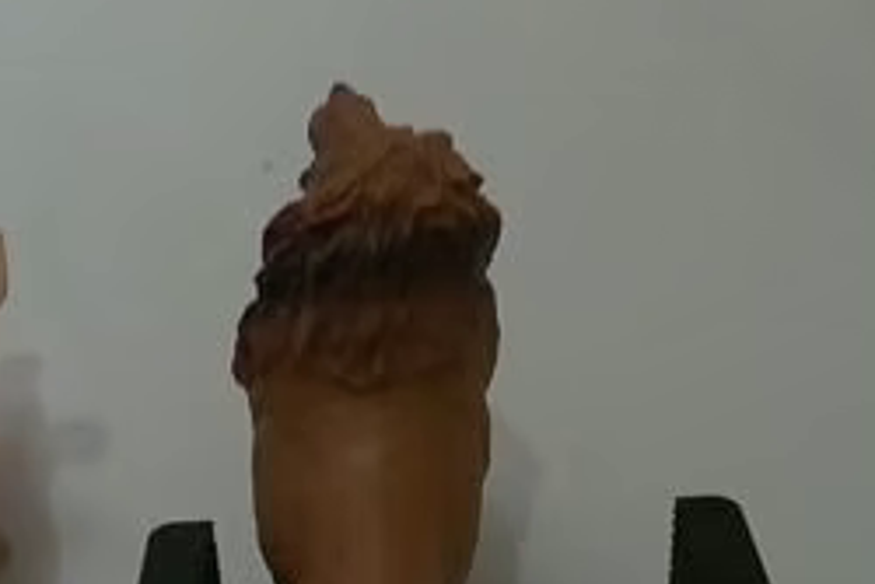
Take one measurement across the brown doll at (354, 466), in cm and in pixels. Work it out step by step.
Physical size ≈ 2.7 cm
Endpoints: (253, 459), (483, 475)
Size in the image = √((483 - 253)² + (475 - 459)²) = 231 px
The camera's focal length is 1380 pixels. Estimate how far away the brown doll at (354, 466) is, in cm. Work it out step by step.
Distance from the camera = focal length · physical size / size in the image = 1380 · 2.7 / 231 = 16.1 cm
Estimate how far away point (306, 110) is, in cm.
27.8
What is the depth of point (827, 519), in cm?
22.0
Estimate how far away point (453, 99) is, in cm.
28.2
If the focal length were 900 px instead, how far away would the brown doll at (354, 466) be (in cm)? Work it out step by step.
Distance from the camera = focal length · physical size / size in the image = 900 · 2.7 / 231 = 10.5 cm
